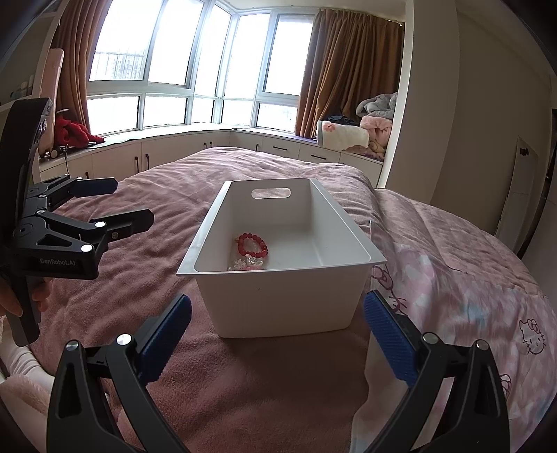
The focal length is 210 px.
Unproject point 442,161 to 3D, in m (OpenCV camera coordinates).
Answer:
(1.159, -0.496, 1.122)

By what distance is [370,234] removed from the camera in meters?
0.385

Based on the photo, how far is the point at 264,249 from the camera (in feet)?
1.210

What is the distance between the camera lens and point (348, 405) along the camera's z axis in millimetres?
142

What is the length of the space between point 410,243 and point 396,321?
0.440m

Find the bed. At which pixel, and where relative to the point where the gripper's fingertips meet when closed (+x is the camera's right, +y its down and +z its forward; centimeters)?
(222, 376), offset (-5.5, 10.5, 4.0)

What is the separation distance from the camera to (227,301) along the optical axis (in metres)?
0.184

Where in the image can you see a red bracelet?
(252, 245)

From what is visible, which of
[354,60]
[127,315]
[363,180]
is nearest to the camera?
[127,315]

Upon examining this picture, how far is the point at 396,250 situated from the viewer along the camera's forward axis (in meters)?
0.396

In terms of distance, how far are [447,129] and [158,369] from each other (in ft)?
5.654

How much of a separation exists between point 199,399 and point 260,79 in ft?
9.133

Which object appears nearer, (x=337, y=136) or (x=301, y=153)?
(x=337, y=136)

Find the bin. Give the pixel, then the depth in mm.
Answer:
(278, 299), 185 mm

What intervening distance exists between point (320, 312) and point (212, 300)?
105 mm

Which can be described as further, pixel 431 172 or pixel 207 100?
pixel 207 100

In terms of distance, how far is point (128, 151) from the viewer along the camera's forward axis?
0.939m

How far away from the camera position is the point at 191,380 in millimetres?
161

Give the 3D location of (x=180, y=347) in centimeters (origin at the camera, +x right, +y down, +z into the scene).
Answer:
(-10.8, 12.8, 19.3)

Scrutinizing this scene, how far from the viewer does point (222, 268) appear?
0.291m
